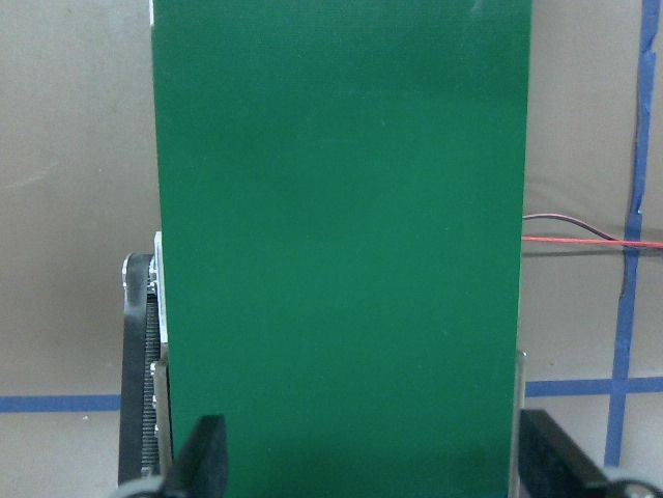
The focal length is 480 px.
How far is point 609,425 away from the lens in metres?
0.295

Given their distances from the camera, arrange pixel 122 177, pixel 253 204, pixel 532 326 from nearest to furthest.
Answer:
pixel 253 204 → pixel 122 177 → pixel 532 326

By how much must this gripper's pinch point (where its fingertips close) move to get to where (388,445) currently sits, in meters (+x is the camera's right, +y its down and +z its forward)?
(0.012, 0.028, 0.051)

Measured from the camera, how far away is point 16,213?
0.259m

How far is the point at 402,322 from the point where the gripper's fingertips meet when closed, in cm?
5.4

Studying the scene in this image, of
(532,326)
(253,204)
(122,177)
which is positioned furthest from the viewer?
(532,326)

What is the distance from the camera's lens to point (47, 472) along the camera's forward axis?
27.9 cm

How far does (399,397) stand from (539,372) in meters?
0.125

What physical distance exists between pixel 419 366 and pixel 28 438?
0.233m

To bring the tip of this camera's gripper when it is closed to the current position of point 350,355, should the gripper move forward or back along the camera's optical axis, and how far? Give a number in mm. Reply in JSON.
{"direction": "forward", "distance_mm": 44}

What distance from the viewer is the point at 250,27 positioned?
18.3 centimetres

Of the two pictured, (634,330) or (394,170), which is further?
(634,330)

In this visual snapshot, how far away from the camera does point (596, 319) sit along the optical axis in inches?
11.22

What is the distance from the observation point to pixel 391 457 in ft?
0.692

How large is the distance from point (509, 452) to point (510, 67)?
16.4 cm

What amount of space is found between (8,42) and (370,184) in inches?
8.18

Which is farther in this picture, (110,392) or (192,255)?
(110,392)

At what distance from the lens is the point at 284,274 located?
19.7 cm

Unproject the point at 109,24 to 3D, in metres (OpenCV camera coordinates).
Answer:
(-0.119, -0.115, 0.248)

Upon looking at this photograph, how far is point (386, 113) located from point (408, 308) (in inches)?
3.16

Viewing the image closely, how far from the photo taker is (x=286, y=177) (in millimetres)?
192

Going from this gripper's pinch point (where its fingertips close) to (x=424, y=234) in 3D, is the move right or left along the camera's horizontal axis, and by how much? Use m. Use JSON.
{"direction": "right", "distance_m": 0.025}

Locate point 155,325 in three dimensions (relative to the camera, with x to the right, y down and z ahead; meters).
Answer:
(-0.082, 0.036, 0.217)

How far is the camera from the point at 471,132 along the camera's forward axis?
192mm

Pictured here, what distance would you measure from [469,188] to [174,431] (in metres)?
0.161

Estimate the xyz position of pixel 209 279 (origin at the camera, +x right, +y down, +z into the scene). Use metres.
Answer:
(-0.052, 0.014, 0.196)

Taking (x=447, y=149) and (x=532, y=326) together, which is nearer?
(x=447, y=149)
